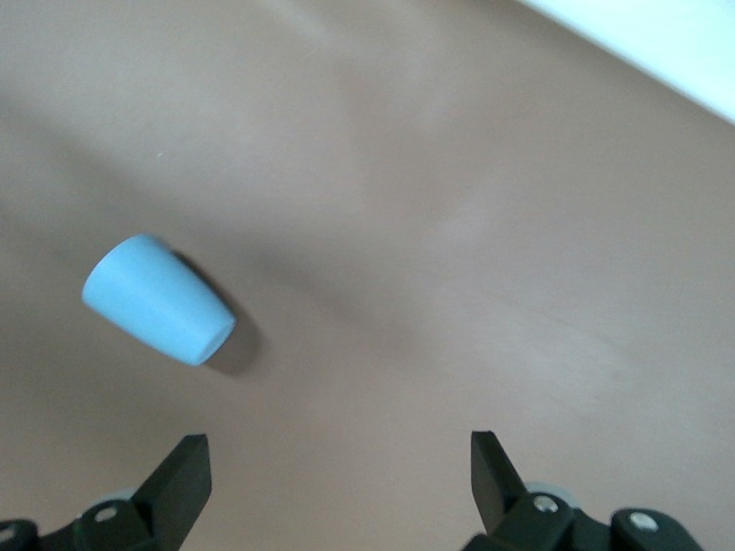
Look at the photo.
What's the depth of the cup located at (159, 300) in this frame? 364 mm.
Please report the distance between the lens and the surface at (256, 41). 422 mm.
Need the farther of the surface at (550, 295) and the surface at (531, 530) from the camera. The surface at (550, 295).
Estimate how far the surface at (229, 319) lies from the surface at (703, 237) in the physical scene. 419 mm.
i need the depth for the surface at (569, 342) 390 mm.
what is distance between the surface at (531, 530) and the surface at (134, 270) 358 mm.
camera to the surface at (134, 270) distance pls 364 mm.
please estimate depth for the surface at (703, 237) 380 mm.
